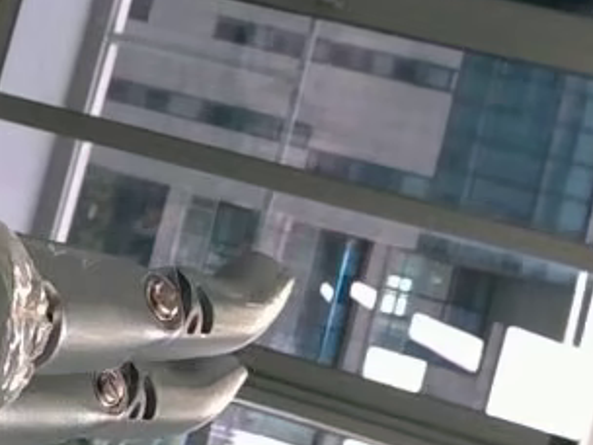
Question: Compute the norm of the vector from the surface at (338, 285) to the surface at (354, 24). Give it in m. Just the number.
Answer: 0.72

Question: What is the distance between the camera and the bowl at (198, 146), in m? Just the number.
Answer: Bowl not found.

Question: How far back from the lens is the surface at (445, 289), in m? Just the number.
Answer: 2.42

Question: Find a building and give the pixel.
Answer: (291, 86)

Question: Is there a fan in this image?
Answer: No.

